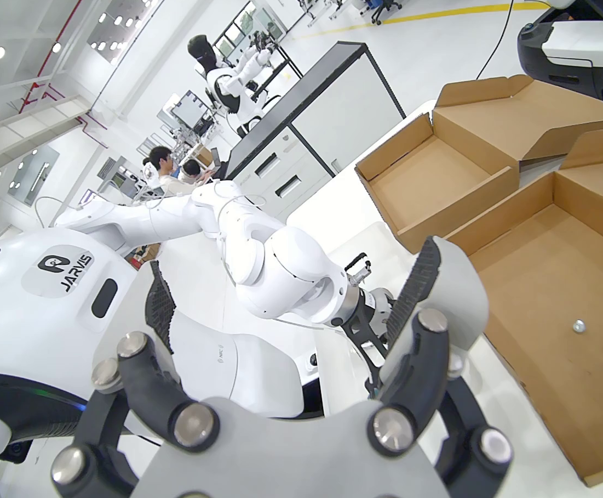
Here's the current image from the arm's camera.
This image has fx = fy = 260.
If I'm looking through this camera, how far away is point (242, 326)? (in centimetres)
about 228.0 cm
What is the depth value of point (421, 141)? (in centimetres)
about 68.8 cm
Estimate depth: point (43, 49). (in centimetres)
about 422.0 cm
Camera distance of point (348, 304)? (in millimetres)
about 315 mm
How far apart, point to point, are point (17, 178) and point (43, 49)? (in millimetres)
about 2482 mm
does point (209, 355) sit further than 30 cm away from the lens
yes
